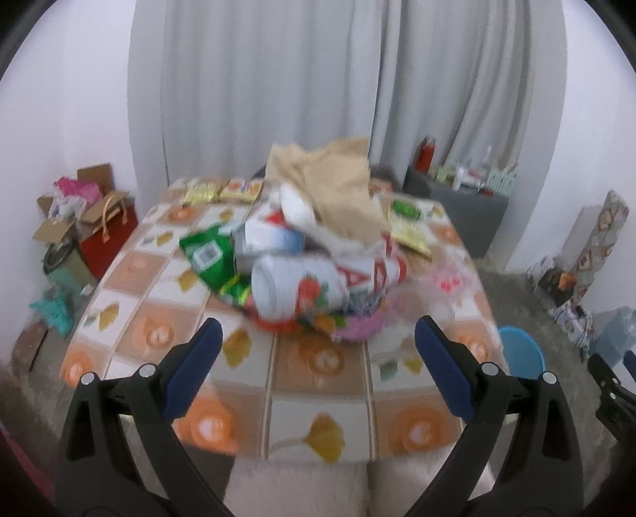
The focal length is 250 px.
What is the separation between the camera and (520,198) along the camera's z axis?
1053 mm

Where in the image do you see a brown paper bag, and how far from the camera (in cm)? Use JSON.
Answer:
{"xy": [338, 187], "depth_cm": 29.3}

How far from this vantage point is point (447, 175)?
109.1 cm

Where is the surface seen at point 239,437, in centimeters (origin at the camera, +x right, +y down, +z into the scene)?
(-7.5, 17.0, 17.0)

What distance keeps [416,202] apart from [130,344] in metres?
0.688

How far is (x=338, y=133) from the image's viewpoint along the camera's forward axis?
3.723 feet

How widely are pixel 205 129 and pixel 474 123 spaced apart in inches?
60.37

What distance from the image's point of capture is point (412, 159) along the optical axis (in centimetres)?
120.3

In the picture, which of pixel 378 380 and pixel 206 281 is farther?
pixel 206 281

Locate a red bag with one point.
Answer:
(107,234)

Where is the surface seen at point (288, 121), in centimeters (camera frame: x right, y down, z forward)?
(-16.0, -65.9, 108.5)

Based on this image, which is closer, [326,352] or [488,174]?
[326,352]

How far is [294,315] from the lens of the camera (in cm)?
22.6

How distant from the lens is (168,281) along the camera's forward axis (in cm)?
31.9

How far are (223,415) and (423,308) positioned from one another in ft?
0.964

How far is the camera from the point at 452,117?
109.5 centimetres

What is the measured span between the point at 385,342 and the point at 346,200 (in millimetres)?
179

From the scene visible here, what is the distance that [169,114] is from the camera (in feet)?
3.281

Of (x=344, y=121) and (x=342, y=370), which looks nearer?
(x=342, y=370)

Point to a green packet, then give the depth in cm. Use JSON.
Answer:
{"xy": [210, 255], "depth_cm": 29.5}
